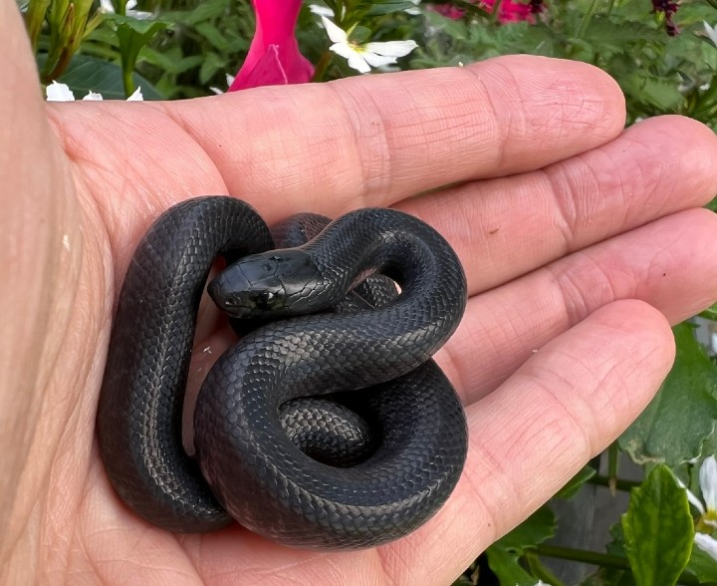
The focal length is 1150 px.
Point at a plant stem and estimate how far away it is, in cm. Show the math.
Location: (598, 559)
Edge pixels: (535, 547), (698, 581)
Apparent span = √((698 − 535)² + (581 − 547)²) = 167 px
True span ≈ 3.8 cm
Depth = focal length × true span / apparent span = 1150 × 3.8 / 167 = 26.2 cm
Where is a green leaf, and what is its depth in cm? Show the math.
Location: (102, 79)
Edge pixels: (38, 58), (162, 97)
Apparent span = √((162 − 38)² + (97 − 58)²) = 130 px
True span ≈ 3.0 cm
Depth = focal length × true span / apparent span = 1150 × 3.0 / 130 = 26.5 cm
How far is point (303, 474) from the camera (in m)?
0.215
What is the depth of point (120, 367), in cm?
21.9
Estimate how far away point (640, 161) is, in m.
0.282
